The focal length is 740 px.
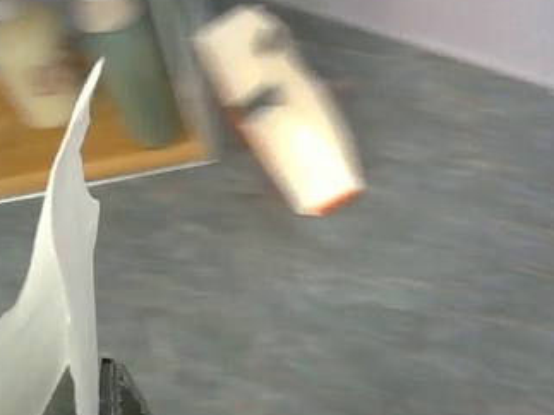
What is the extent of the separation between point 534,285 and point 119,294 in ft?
1.106

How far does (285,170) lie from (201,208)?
3.72 inches

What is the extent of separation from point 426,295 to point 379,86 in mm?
231

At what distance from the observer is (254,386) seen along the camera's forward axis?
1.943 ft

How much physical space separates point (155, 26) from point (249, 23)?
0.085m

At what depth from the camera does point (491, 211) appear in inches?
26.02

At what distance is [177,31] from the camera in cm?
68.0

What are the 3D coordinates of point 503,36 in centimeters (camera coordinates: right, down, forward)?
(19.0, -14.6, 72.5)

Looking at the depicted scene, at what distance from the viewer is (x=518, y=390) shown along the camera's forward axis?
22.46 inches

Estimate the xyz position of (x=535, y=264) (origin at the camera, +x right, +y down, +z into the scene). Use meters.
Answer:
(0.194, 0.047, 0.628)

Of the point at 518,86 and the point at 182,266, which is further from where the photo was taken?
the point at 518,86

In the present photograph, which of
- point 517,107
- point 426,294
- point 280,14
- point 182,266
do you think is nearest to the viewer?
point 426,294

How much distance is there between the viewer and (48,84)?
2.398ft

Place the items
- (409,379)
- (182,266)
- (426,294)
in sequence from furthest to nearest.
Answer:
(182,266) > (426,294) > (409,379)

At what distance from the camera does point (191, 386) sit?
23.54 inches

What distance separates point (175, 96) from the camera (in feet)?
2.364

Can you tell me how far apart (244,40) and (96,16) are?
5.00 inches

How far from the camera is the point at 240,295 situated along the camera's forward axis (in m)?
0.643

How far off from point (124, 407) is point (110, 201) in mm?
632

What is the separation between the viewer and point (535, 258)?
63.1cm

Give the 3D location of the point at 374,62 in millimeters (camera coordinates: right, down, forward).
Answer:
(88, -139, 778)

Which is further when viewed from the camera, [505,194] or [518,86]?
[518,86]
